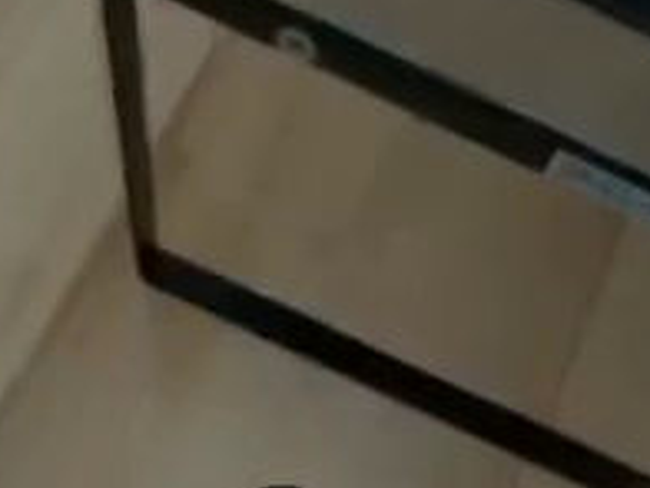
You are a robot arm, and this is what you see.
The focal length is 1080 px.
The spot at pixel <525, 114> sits 164 mm from the camera.
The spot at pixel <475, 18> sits 169 mm from the camera.
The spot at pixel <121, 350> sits 299 mm from the camera.
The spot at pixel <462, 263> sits 319 mm from the camera.
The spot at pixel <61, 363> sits 296 mm from the camera.
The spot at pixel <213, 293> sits 304 mm from the camera.
